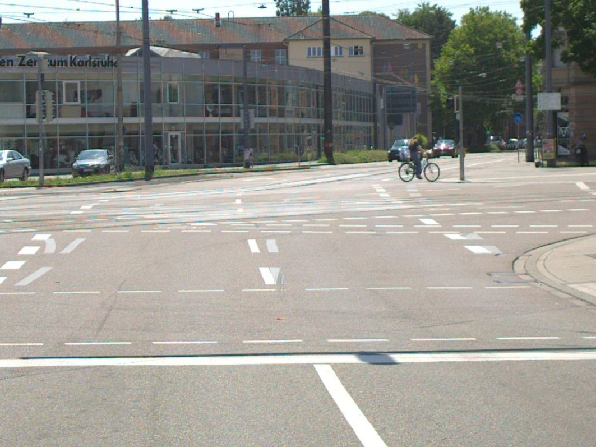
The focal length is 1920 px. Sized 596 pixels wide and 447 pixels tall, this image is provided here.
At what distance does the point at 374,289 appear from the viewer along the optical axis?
21469mm

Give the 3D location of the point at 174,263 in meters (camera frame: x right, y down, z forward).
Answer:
(-1.68, 0.54, 26.15)

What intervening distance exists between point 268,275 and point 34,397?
38.5 ft

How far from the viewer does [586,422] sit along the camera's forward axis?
36.9ft

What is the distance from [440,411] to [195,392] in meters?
1.71

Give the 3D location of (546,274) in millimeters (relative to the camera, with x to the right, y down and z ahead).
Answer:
(3136, 640, 24418)

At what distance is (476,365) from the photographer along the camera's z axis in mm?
14044

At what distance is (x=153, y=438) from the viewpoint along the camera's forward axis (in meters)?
10.4

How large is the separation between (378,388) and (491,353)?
2555mm

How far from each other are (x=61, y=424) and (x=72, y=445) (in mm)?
757

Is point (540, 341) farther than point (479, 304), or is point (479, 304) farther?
point (479, 304)

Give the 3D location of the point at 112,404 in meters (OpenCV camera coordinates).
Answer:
(-1.13, 1.09, 11.71)

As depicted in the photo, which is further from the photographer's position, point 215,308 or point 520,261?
point 520,261

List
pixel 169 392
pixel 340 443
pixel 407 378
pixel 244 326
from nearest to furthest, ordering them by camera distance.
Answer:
pixel 340 443
pixel 169 392
pixel 407 378
pixel 244 326

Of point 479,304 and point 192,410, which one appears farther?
point 479,304

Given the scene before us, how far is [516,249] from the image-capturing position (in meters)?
29.0

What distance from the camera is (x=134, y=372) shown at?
13.4 metres

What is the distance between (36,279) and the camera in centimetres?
2317

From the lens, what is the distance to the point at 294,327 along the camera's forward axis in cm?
1696

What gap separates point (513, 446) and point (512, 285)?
12.3m

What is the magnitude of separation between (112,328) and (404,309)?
11.6ft

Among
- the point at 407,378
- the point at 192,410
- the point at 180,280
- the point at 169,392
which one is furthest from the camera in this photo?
the point at 180,280

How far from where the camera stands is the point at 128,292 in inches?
833
